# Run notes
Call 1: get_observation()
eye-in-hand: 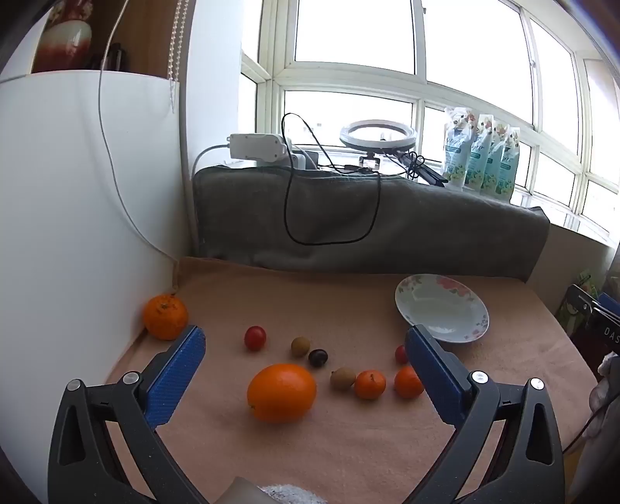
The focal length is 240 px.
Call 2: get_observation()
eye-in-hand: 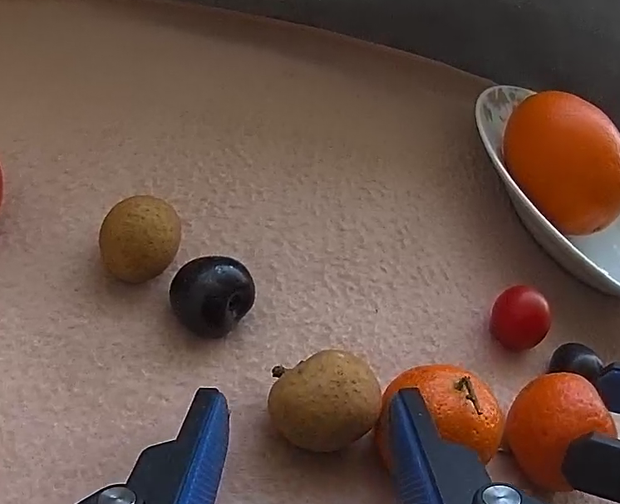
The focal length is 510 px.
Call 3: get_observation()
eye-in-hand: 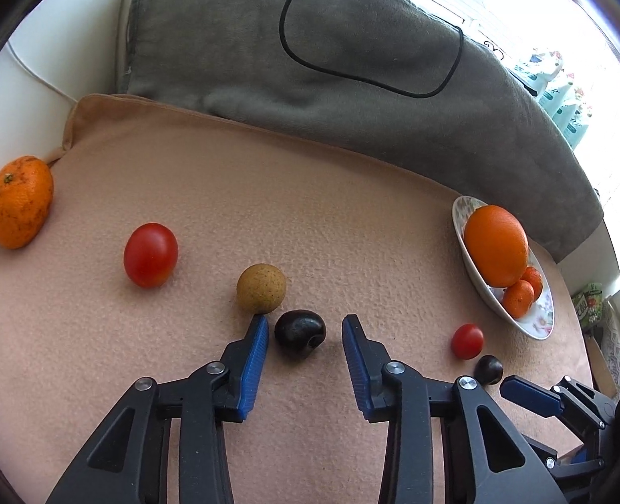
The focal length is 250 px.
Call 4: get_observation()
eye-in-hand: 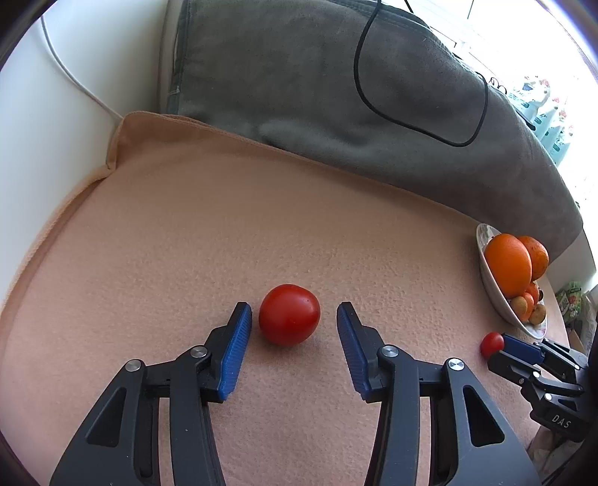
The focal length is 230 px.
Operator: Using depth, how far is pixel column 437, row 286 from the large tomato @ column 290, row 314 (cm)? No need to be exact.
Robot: Approximately 15 cm.
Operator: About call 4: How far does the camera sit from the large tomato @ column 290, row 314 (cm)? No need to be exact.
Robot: 11 cm, roughly.
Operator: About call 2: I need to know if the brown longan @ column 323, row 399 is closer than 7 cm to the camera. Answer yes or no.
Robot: No.
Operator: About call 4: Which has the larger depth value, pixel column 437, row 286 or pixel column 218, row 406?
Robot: Pixel column 437, row 286 is farther.
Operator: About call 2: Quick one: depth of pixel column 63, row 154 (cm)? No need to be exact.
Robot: The camera is 17 cm from pixel column 63, row 154.
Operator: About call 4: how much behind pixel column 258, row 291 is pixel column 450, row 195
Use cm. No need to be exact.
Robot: Around 10 cm deeper.
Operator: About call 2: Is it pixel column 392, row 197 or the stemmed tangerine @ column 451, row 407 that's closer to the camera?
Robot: The stemmed tangerine @ column 451, row 407, by the look of it.
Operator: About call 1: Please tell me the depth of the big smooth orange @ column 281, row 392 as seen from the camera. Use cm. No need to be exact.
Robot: Roughly 20 cm.
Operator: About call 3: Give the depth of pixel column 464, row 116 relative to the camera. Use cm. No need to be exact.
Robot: Approximately 18 cm.
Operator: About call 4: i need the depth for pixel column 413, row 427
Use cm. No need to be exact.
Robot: Around 4 cm.
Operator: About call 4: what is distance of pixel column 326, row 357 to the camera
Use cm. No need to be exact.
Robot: Roughly 12 cm.
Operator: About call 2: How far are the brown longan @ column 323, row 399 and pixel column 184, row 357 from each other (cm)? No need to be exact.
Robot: 4 cm
